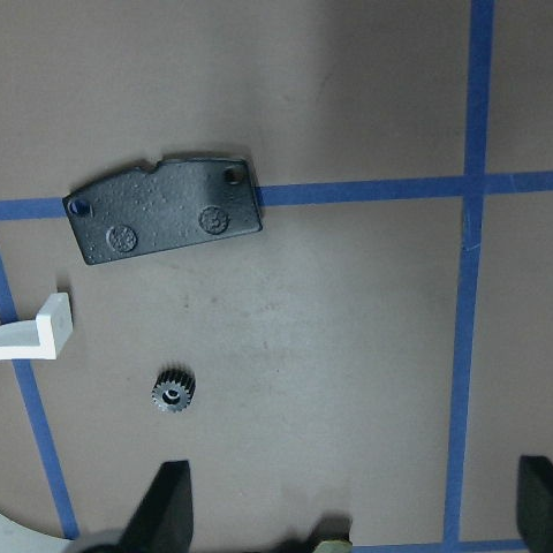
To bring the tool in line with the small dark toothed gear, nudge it left.
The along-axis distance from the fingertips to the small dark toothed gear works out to 13 cm.
